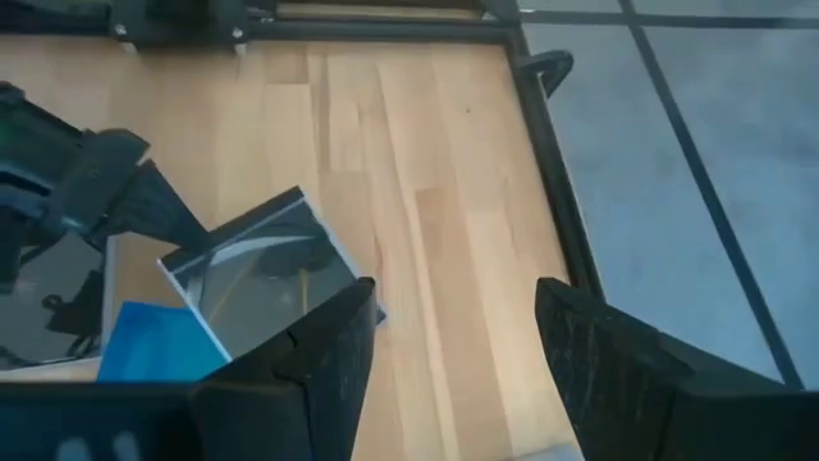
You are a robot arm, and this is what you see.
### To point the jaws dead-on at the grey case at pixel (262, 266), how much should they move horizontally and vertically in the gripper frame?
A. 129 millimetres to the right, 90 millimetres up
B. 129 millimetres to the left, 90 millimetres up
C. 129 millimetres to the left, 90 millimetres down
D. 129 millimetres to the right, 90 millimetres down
C

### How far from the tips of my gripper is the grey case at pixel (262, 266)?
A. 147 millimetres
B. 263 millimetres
B

